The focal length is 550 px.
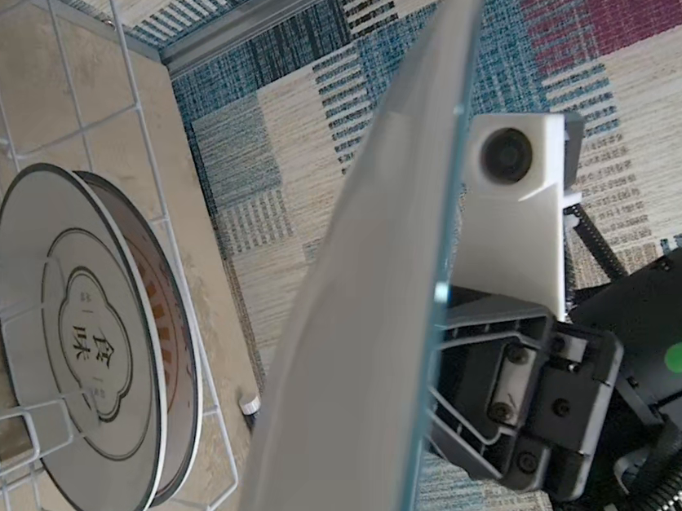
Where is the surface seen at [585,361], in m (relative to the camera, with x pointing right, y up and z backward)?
(0.093, -0.040, -0.231)

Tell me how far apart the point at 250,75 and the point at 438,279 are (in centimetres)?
76.5

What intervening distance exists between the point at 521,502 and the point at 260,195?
1.707 ft

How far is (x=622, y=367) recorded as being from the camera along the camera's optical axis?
28.5 centimetres

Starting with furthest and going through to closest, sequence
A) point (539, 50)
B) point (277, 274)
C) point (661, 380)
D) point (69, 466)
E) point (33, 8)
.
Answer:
point (277, 274), point (539, 50), point (33, 8), point (69, 466), point (661, 380)

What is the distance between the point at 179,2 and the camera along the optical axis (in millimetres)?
689

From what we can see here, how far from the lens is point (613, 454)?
0.30 meters

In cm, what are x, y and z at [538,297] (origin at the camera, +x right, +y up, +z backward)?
(8.2, -1.8, -25.2)

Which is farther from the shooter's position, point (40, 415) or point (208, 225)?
point (208, 225)

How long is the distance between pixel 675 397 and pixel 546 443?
0.10 metres

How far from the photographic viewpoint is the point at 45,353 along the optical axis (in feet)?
1.11

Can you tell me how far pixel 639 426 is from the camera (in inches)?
11.79

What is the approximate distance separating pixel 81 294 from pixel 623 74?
63.0cm

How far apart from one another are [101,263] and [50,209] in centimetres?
5.1

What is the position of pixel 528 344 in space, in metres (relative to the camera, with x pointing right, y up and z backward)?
(0.068, -0.033, -0.220)

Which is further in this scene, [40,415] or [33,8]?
[33,8]

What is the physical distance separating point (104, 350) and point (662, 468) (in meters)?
0.30

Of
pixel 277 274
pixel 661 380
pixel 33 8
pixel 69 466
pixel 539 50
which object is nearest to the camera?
pixel 661 380

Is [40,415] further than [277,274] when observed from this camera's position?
No

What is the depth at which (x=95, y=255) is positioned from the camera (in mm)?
294

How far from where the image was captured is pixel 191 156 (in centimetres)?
73.8

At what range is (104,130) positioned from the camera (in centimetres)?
55.8

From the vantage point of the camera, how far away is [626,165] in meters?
0.69
